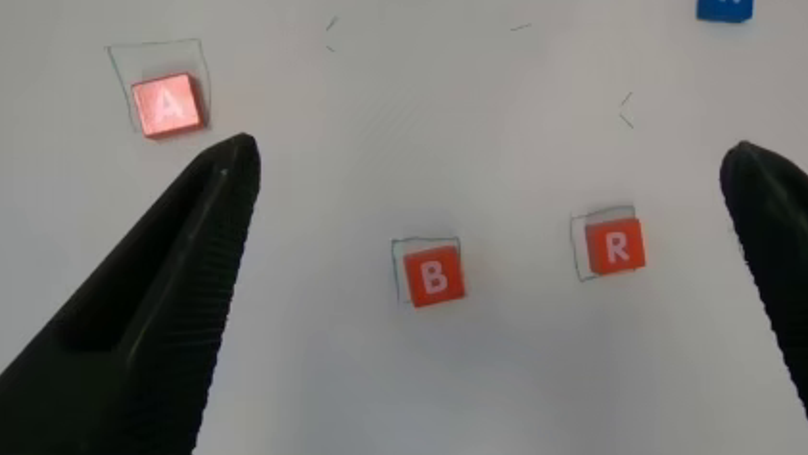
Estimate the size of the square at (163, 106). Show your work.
Real size ≈ 3.1 cm
Edges: (139, 113), (196, 99)
Size in pixels = √((196 - 139)² + (113 - 99)²) = 59 px
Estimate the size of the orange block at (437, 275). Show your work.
Real size ≈ 3.2 cm
Edges: (407, 282), (461, 271)
Size in pixels = √((461 - 407)² + (282 - 271)²) = 55 px
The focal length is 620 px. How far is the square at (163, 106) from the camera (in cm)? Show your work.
Distance from the camera = focal length × real size / size in pixels = 620 × 3.1 / 59 = 32.6 cm
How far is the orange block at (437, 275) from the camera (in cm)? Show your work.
Distance from the camera = focal length × real size / size in pixels = 620 × 3.2 / 55 = 36.1 cm
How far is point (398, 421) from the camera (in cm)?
36.1
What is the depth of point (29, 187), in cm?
33.2
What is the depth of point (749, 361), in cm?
39.8
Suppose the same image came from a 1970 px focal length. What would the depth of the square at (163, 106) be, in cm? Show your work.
Distance from the camera = focal length × real size / size in pixels = 1970 × 3.1 / 59 = 103.5 cm
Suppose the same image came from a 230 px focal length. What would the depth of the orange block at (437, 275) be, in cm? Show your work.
Distance from the camera = focal length × real size / size in pixels = 230 × 3.2 / 55 = 13.4 cm
